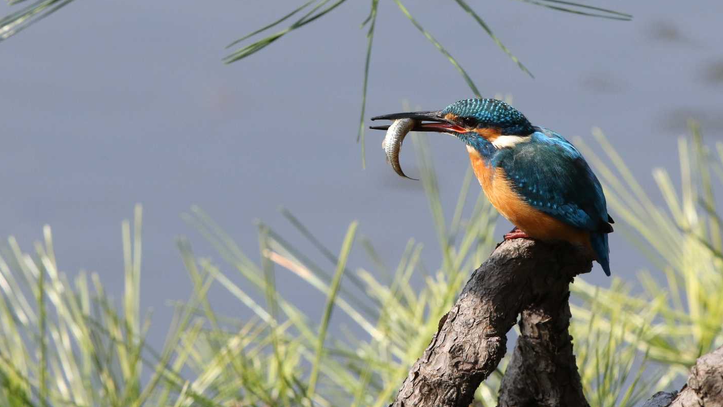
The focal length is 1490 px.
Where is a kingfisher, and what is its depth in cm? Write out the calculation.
Pixel: (525, 173)
Edges: (391, 112), (610, 272)
Size in the image = √((610 - 391)² + (272 - 112)²) = 271 px
Real size ≈ 12.8 cm
Depth = focal length × real size / size in the image = 1490 × 12.8 / 271 = 70.4 cm
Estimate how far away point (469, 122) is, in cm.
73.1
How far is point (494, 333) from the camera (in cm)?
63.3
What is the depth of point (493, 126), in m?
0.726
